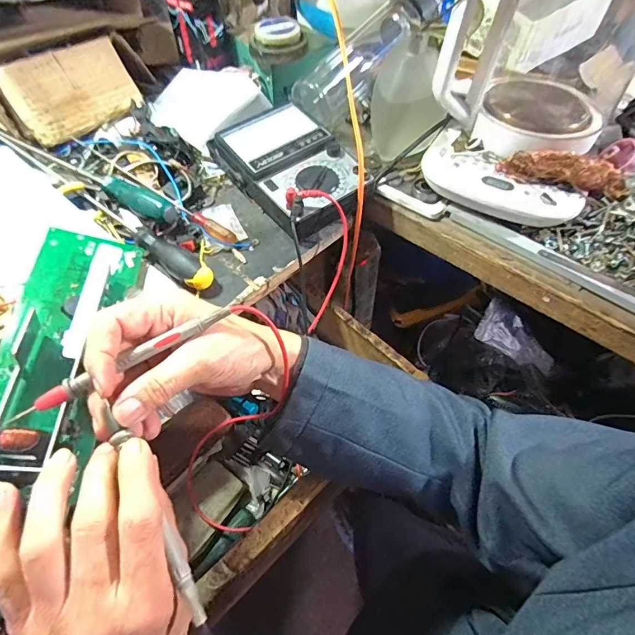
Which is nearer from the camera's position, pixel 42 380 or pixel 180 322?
pixel 180 322

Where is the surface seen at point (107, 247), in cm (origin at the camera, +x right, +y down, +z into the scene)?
(-20.5, -6.8, 40.0)

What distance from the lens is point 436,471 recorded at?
0.347 metres

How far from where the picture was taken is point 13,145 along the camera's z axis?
50.6 cm

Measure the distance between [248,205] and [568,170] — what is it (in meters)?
0.337

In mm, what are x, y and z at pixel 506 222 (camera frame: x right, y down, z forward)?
(194, -97, 425)

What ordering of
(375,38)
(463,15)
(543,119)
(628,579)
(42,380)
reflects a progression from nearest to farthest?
(628,579), (42,380), (463,15), (543,119), (375,38)

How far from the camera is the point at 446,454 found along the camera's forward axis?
1.140 ft

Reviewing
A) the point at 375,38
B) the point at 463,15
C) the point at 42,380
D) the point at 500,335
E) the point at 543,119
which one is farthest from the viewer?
the point at 500,335

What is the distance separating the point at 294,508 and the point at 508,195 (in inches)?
14.52

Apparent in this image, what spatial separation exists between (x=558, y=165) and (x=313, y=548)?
94.6 cm

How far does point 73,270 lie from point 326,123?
33.6 centimetres

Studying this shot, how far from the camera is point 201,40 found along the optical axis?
1.779ft

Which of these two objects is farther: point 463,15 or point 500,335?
point 500,335

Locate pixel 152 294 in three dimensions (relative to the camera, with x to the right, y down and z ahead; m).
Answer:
(-0.164, -0.022, 0.407)

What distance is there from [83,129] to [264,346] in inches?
16.05

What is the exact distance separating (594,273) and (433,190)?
0.177 m

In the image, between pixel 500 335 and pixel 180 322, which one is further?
pixel 500 335

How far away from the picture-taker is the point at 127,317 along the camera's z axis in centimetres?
25.6

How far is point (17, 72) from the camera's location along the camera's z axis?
18.13 inches

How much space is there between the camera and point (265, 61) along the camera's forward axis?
514 mm

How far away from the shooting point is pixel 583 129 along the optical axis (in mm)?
438

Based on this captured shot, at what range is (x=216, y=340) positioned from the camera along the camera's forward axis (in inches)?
10.80
